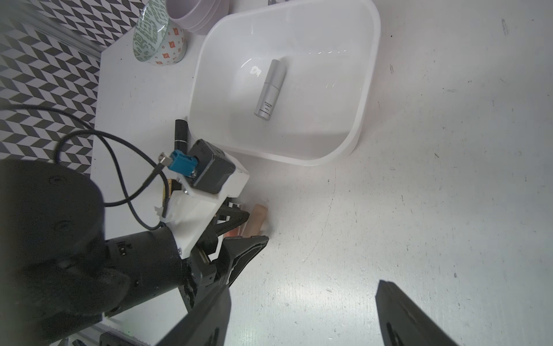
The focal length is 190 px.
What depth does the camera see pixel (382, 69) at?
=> Looks like 22.3cm.
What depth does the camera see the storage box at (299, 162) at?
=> Looks like 19.1cm.
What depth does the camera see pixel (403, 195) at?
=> Looks like 20.6cm.
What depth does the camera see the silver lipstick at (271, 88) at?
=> Looks like 27.3cm.
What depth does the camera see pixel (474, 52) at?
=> Looks like 19.0cm.
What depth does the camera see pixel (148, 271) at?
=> Looks like 16.1cm.
